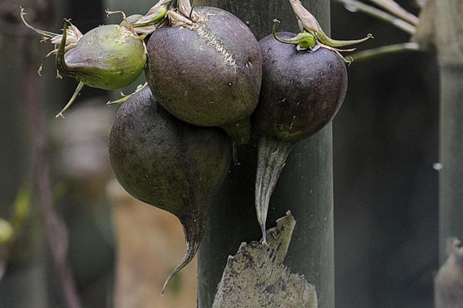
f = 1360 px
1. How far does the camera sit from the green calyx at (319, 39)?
70 centimeters
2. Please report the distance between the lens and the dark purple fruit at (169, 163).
70 centimeters
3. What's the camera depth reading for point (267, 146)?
72 centimeters
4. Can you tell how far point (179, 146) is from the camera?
70 centimeters
